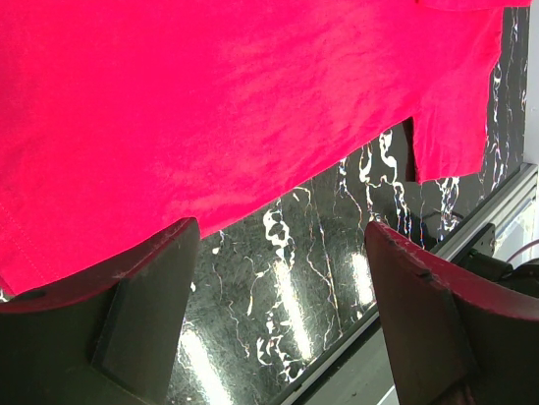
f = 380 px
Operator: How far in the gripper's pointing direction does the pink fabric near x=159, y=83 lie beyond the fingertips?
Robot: 13.2 centimetres.
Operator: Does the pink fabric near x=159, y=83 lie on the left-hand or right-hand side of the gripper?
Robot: Left.
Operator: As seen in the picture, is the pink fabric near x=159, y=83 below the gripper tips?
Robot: No.
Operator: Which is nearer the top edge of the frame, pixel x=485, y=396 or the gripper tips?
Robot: The gripper tips.
